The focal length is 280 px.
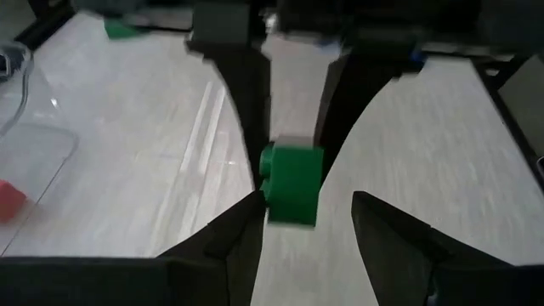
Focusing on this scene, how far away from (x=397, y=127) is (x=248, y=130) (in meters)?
0.31

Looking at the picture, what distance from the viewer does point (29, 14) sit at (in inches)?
17.47

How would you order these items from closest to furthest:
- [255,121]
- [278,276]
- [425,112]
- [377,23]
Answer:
[377,23] < [255,121] < [278,276] < [425,112]

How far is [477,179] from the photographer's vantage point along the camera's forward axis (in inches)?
13.31

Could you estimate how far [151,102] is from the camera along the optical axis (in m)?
0.37

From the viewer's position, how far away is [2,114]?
1.099ft

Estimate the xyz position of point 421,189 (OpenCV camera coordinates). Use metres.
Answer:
(0.173, 0.040, 0.322)

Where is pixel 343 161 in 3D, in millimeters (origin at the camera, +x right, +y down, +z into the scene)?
(85, 7, 338)

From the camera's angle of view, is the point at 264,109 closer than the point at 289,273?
Yes

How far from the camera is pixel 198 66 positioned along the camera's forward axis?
16.46 inches

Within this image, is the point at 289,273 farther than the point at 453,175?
No

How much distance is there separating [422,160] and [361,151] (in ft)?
0.26

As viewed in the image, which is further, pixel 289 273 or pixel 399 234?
pixel 289 273

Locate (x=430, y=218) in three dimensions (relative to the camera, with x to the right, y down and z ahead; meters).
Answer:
(0.172, 0.069, 0.300)

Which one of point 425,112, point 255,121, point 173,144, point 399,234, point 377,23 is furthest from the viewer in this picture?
point 425,112

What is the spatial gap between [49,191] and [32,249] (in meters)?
0.06

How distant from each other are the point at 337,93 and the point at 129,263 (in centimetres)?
10.0

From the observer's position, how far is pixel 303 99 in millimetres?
395

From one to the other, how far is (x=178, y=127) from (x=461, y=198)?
0.35 m

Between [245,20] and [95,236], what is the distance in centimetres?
26.0

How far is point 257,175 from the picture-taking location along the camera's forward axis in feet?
0.44

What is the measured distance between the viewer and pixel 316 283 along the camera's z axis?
253 millimetres

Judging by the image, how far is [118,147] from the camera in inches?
12.67
